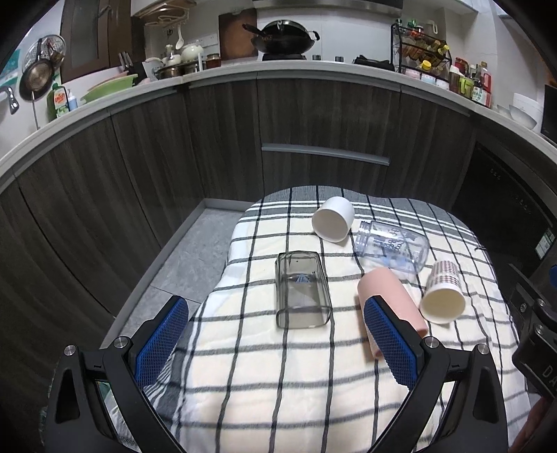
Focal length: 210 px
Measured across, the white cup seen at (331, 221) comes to 6 cm.
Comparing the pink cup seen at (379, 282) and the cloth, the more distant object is the pink cup.
